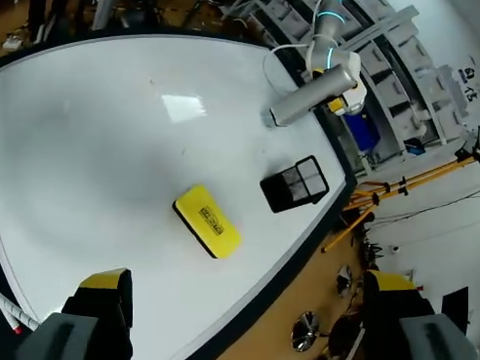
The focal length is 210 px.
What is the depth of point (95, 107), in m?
0.241
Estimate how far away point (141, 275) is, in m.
0.227
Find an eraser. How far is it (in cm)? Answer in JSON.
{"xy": [207, 220], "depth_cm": 28.7}
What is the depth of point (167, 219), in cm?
27.6
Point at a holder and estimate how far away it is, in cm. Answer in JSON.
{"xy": [296, 182], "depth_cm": 35.0}
